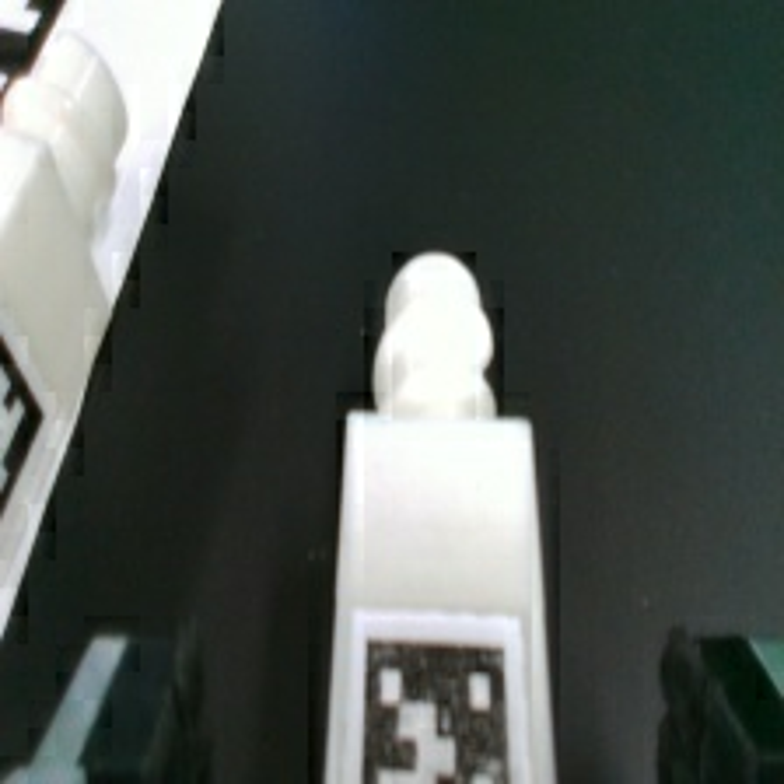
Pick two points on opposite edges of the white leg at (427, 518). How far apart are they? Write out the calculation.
Real size ≈ 3.0 cm
Edge pixels: (341, 518), (537, 518)
Size in the image = 537 - 341 = 196 px
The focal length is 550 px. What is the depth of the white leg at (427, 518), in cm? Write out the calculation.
Depth = focal length * real size / size in the image = 550 * 3.0 / 196 = 8.4 cm
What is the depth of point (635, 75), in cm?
17.0
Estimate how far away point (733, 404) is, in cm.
13.0
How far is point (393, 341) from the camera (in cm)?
10.2
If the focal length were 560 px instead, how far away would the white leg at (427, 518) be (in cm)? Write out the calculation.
Depth = focal length * real size / size in the image = 560 * 3.0 / 196 = 8.6 cm
